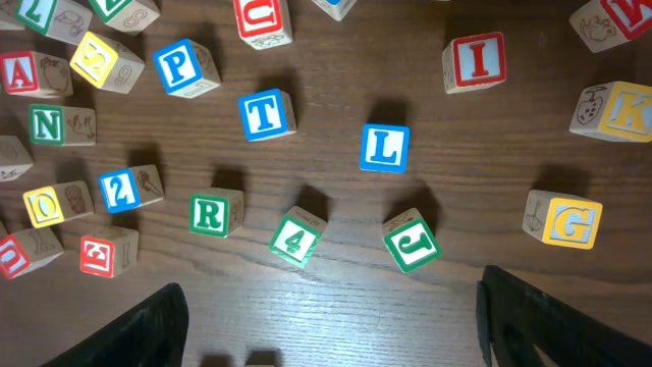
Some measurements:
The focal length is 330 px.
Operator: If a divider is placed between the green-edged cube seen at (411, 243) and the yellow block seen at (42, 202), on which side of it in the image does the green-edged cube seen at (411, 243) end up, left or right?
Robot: right
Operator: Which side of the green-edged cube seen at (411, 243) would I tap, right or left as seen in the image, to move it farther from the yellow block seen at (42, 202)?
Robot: left
